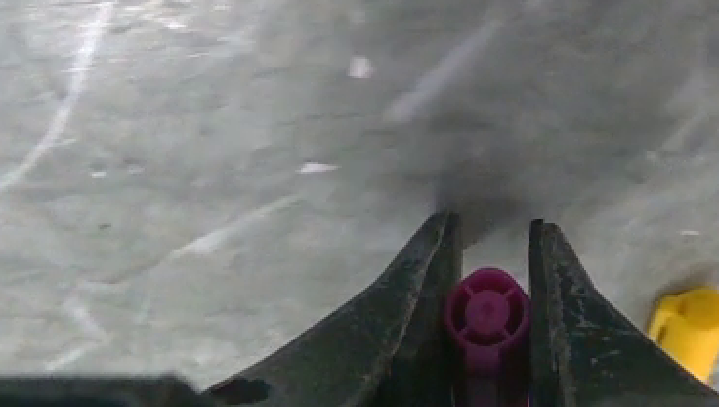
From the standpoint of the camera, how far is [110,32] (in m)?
0.13

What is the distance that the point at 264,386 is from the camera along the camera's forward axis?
0.263 feet

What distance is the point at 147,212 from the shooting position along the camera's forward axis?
0.15 m

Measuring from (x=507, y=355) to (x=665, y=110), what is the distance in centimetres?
5.0

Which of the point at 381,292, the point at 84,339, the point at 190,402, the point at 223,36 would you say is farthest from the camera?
the point at 84,339

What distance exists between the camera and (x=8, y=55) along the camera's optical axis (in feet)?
0.43

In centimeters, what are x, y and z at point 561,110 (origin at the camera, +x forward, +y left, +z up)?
(13.5, -3.3, 1.5)

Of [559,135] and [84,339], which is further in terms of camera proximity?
[84,339]

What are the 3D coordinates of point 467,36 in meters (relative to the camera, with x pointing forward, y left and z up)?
(0.126, -0.017, 0.025)

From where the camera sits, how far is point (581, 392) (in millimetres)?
74

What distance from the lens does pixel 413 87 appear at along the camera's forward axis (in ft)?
0.43

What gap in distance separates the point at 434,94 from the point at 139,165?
0.158ft

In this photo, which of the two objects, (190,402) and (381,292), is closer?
(190,402)

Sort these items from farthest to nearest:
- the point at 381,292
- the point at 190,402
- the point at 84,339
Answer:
the point at 84,339
the point at 381,292
the point at 190,402

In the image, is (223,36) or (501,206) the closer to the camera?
(223,36)

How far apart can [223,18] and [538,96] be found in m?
0.05

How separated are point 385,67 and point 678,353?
0.08 meters

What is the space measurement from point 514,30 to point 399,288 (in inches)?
1.76

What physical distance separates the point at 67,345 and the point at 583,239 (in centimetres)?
9.7

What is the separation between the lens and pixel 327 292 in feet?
0.54

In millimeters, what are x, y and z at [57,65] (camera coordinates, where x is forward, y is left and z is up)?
(131, 42, 20)

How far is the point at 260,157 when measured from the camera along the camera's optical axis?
0.14m

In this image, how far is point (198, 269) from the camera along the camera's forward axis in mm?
159
